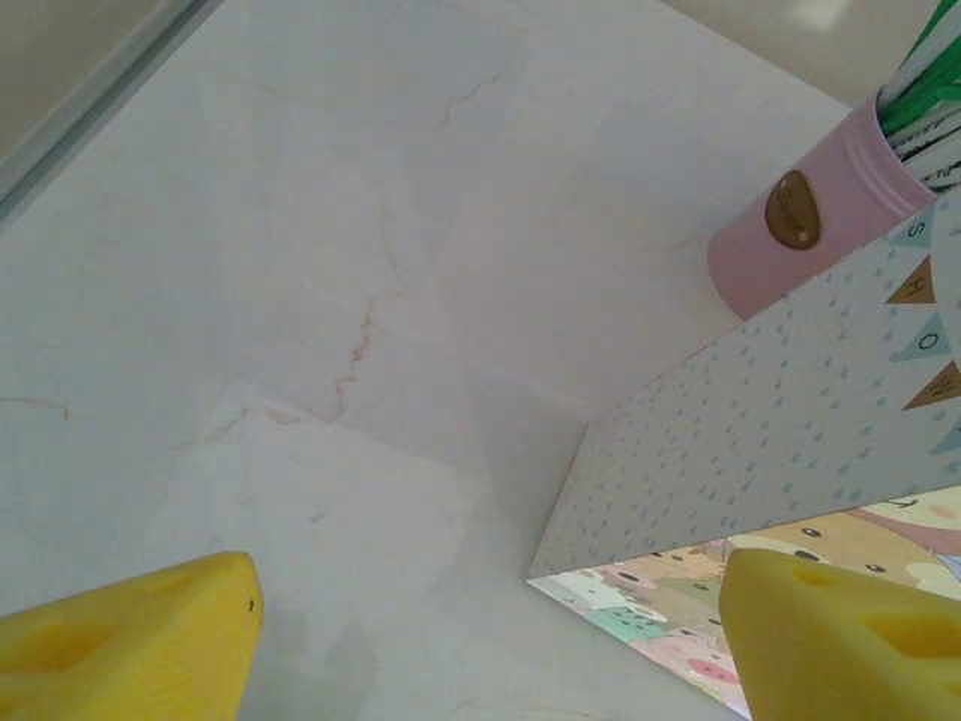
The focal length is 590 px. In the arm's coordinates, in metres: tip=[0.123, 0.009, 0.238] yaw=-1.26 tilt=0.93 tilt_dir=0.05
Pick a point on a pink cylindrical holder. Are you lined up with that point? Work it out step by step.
Pink cylindrical holder: pixel (849, 191)
Spot straight below the gripper: (342, 620)
Error right in the image ≈ 0.268 m
Error up in the image ≈ 0.234 m
Image right, in the arm's axes = (cos(yaw), sin(yaw)) = (cos(-1.26), sin(-1.26)) = (0.306, -0.952)
Image up, in the arm's axes = (-sin(yaw), cos(yaw)) = (0.952, 0.306)
Move = error right × image right + error up × image up = 0.268 × (0.306, -0.952) + 0.234 × (0.952, 0.306) = (0.305, -0.184) m
Target = tip + move = (0.123, 0.009) + (0.305, -0.184) = (0.428, -0.175) m
Length of the move = √(0.305² + (-0.184)²) = 0.356 m
Lined up (within 0.02 m)? 0.356 ≥ 0.02, so no
